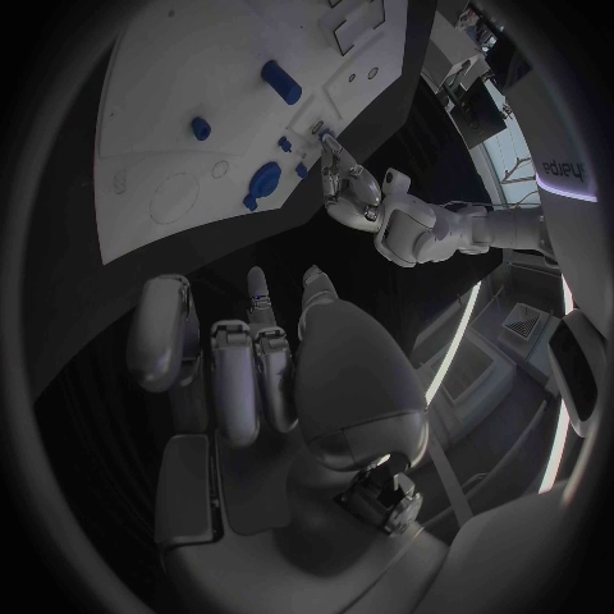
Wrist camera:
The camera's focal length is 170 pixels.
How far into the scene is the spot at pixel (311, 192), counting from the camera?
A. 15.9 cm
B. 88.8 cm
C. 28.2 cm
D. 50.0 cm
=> D
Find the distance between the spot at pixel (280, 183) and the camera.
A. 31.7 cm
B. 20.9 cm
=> A
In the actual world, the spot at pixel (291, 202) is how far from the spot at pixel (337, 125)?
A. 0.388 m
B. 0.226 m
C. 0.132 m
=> B
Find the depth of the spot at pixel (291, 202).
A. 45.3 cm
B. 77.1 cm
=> A
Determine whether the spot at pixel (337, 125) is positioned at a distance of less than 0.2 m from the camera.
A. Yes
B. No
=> B
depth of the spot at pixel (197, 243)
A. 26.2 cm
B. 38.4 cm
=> A
